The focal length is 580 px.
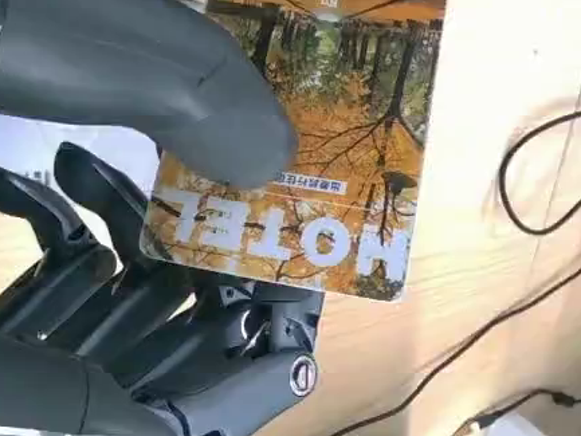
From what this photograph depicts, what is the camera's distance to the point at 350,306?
411 mm

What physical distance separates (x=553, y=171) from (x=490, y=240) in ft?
0.248

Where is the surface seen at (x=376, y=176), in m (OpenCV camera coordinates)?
(0.018, -0.009, 0.122)

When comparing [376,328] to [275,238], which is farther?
[376,328]

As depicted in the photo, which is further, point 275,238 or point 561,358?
point 561,358

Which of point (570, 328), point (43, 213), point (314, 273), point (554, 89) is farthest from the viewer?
point (570, 328)

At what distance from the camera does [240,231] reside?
0.398ft

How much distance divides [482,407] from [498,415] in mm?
23

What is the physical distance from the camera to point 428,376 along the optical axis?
0.492 meters

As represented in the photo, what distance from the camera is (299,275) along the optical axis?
119 millimetres

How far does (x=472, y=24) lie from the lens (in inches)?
14.33

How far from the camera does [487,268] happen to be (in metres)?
0.477

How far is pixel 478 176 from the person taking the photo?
0.424m

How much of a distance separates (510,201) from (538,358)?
225 millimetres

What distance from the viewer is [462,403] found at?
54.9cm

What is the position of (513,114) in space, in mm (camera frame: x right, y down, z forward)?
(156, -72, 416)

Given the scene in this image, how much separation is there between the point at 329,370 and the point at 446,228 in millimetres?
136
